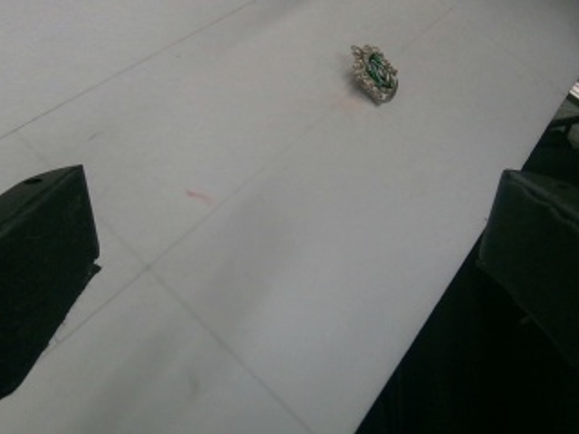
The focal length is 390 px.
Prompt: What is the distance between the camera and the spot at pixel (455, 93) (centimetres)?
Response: 27.4 centimetres

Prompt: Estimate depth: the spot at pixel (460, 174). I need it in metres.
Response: 0.242 metres

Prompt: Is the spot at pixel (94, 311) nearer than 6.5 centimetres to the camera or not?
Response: no

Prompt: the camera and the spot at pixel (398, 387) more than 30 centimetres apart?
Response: no

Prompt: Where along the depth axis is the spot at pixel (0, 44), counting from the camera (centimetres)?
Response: 19.1 centimetres

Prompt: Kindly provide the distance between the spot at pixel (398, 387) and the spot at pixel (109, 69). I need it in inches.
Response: 8.3 inches

